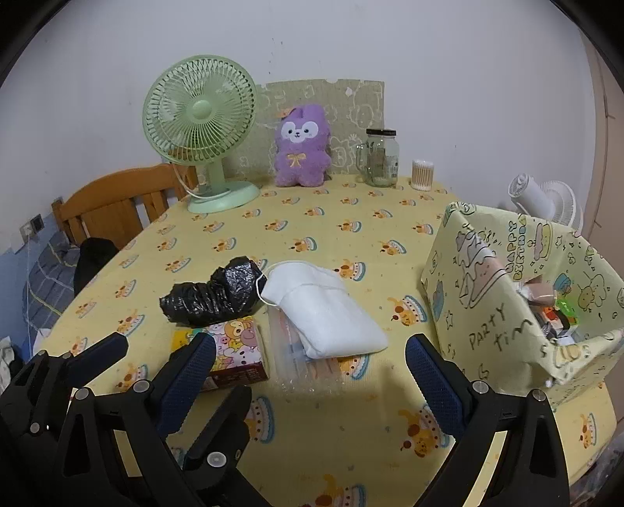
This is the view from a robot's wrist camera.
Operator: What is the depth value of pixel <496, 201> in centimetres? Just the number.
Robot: 61
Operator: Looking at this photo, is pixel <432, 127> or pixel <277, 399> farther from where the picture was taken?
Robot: pixel <432, 127>
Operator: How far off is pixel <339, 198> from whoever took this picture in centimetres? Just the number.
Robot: 47
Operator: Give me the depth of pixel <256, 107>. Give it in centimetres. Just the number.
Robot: 37
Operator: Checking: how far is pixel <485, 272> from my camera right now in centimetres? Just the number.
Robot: 11
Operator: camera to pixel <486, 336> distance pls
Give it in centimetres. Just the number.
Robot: 10
